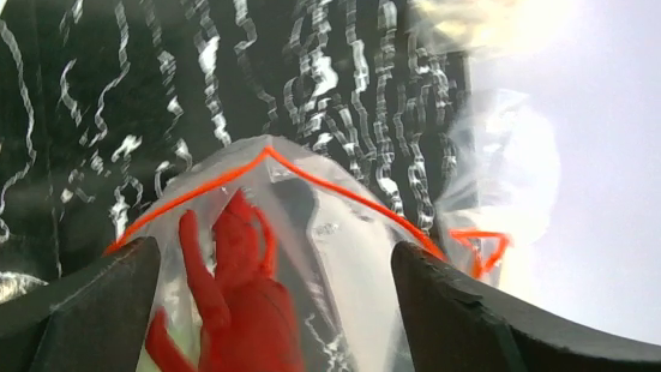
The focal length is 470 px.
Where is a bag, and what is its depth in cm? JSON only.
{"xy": [497, 199], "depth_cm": 51.5}
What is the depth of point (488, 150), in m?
0.524
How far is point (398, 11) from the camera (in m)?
0.520
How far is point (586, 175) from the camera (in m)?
0.559
